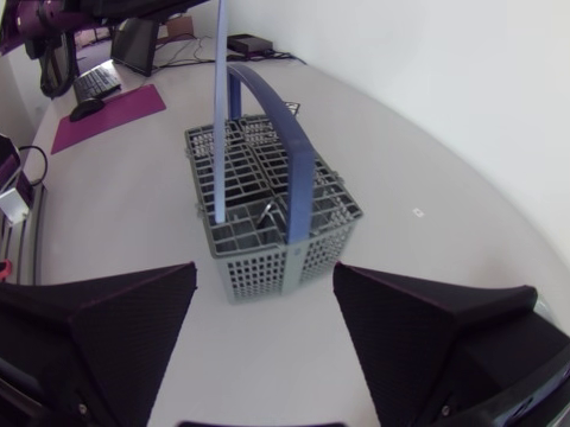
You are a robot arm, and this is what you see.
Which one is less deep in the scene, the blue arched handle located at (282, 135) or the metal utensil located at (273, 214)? the blue arched handle
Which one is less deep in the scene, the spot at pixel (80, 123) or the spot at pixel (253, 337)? the spot at pixel (253, 337)
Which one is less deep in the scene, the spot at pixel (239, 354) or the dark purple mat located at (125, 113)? the spot at pixel (239, 354)
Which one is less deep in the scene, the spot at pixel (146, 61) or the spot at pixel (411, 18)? the spot at pixel (411, 18)
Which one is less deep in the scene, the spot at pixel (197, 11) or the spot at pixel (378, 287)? the spot at pixel (378, 287)
